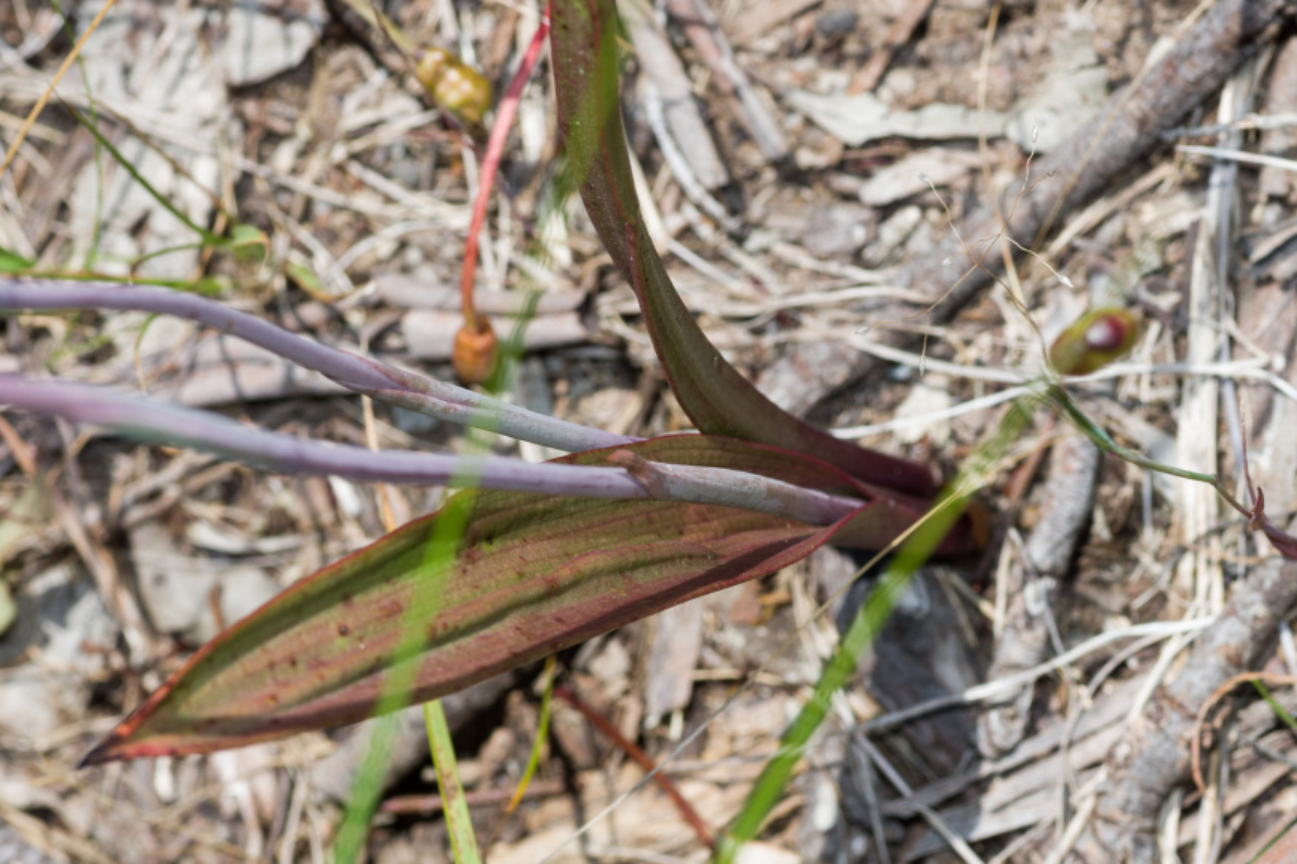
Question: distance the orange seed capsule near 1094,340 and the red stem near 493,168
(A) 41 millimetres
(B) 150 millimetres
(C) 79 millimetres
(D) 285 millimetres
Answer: C

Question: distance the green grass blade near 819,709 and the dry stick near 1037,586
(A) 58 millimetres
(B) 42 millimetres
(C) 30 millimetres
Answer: B

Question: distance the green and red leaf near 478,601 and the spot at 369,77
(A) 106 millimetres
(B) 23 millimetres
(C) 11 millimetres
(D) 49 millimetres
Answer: A

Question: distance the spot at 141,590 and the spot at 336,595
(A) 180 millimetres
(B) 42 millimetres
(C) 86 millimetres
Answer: C

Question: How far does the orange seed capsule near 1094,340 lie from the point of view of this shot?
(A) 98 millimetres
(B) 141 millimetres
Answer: B

